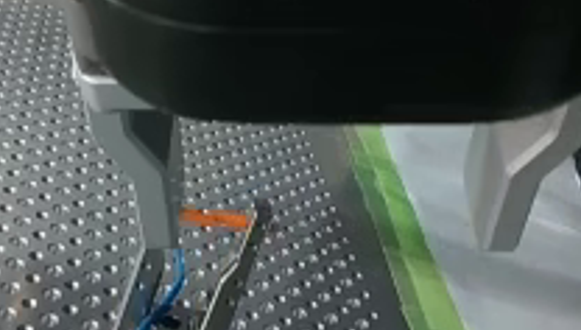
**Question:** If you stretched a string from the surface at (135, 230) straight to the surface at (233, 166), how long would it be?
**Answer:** ~135mm.

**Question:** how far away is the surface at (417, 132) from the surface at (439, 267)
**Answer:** ~242mm.

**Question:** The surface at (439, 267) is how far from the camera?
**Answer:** ~596mm.

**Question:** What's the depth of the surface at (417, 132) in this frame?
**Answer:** ~814mm.

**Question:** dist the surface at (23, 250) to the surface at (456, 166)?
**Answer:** ~446mm.

